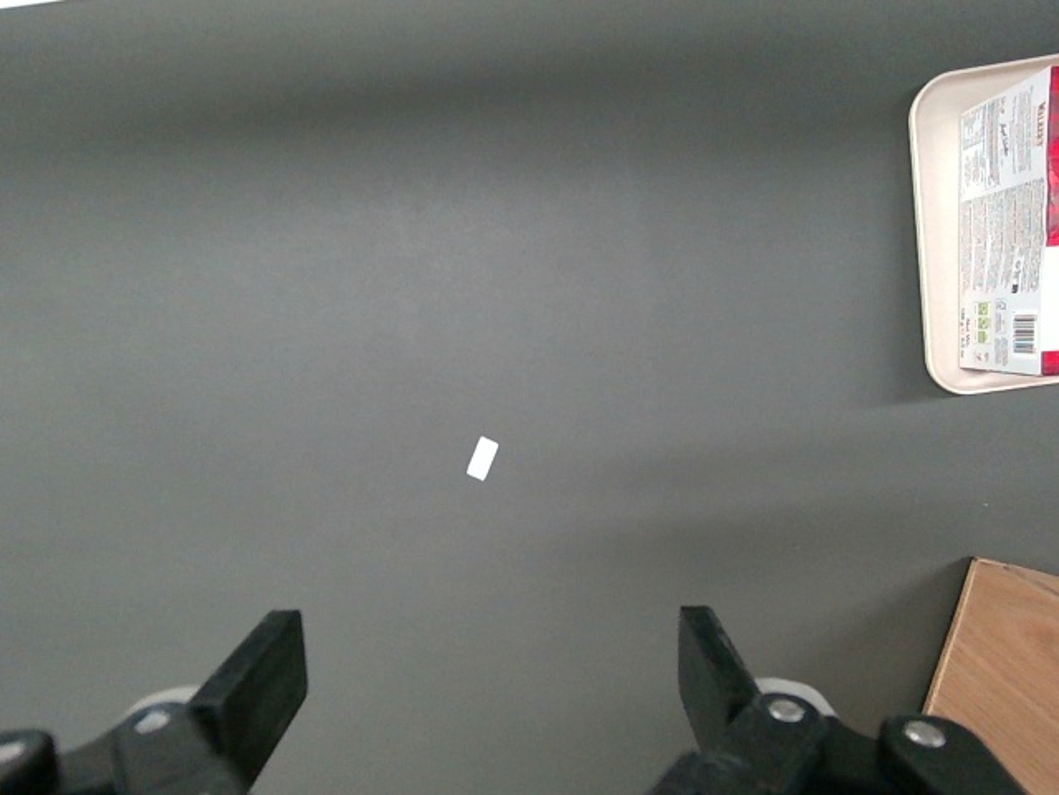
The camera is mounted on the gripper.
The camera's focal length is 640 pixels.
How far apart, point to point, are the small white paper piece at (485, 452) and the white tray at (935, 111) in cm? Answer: 47.0
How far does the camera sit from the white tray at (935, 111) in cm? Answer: 52.1
